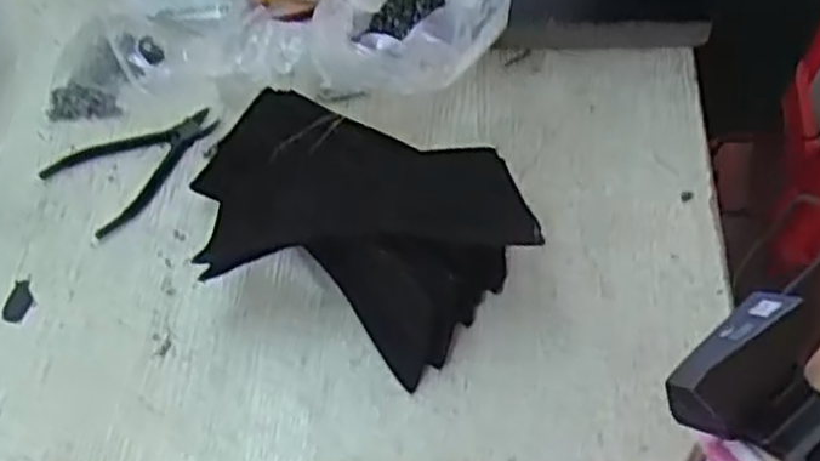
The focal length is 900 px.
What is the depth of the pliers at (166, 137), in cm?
74.9
